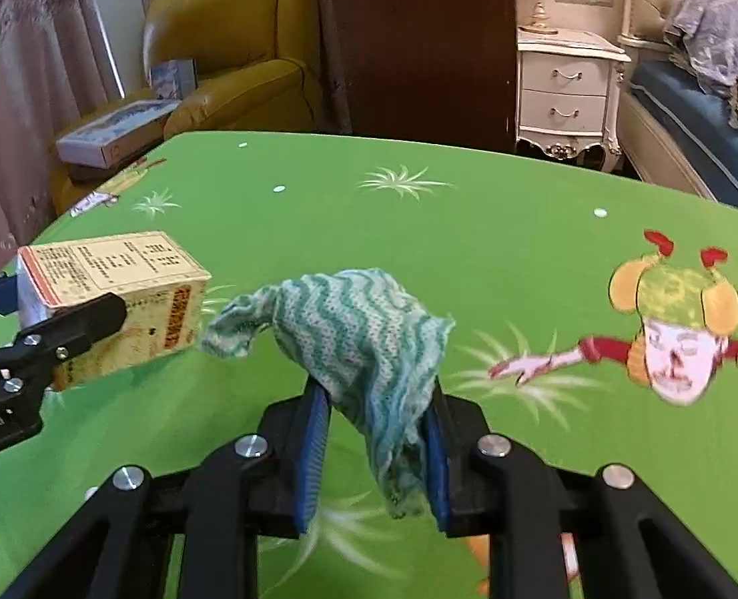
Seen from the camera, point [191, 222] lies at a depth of 348 mm.
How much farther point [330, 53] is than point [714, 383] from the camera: 1286 mm.
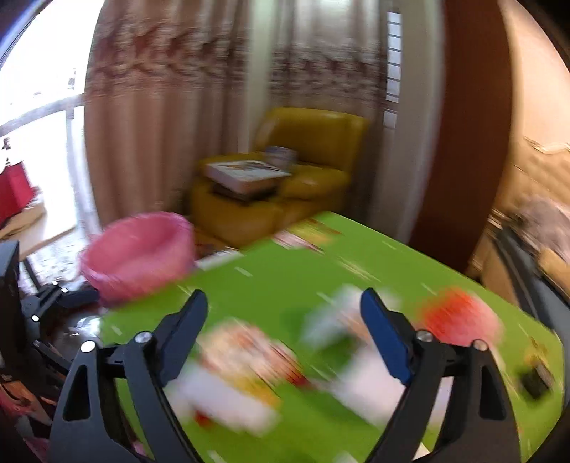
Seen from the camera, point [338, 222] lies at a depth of 554 mm.
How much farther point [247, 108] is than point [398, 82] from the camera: 357 mm.
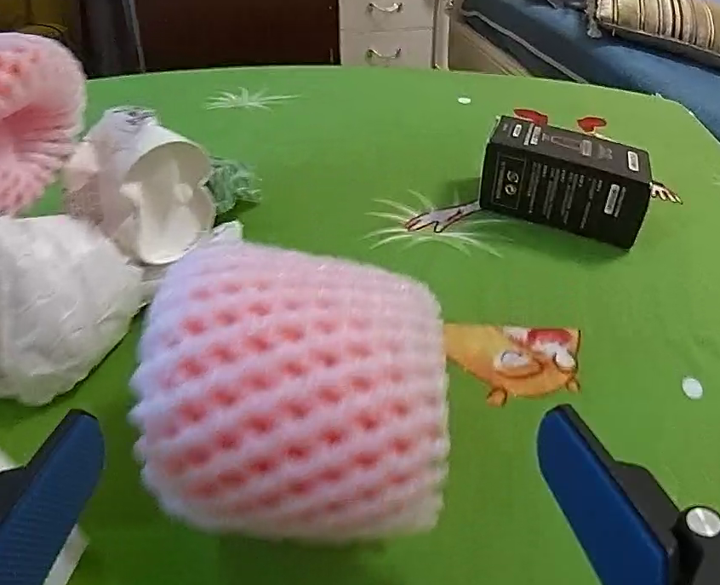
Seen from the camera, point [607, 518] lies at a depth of 82 mm.
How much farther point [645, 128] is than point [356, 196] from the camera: 77 mm.
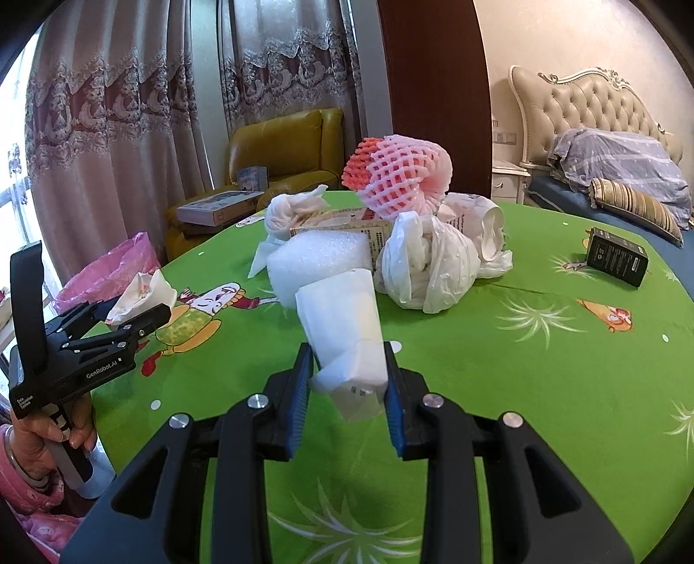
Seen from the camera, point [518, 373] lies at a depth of 140 mm.
